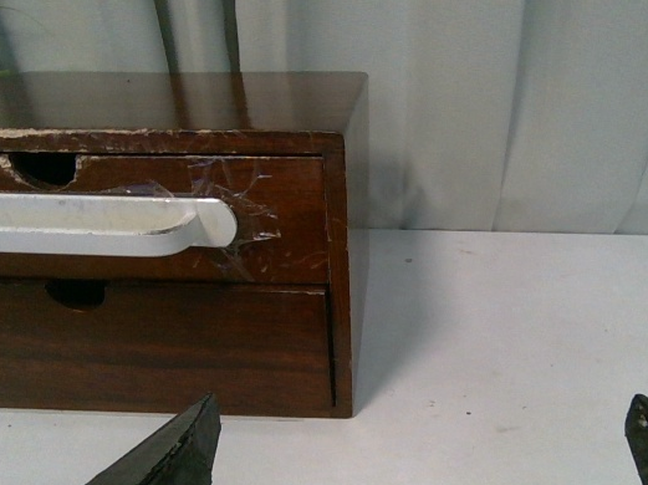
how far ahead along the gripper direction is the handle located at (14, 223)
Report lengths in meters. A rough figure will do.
Roughly 0.19 meters
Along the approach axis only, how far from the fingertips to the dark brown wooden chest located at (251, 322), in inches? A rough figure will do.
Roughly 8 inches
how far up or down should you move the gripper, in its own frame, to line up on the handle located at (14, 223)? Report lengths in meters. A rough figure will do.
0.04 meters down
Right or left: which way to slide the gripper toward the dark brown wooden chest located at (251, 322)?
Left
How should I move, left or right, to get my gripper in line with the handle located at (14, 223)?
Left
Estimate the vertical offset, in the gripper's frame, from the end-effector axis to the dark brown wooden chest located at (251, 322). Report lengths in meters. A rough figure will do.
0.11 meters down
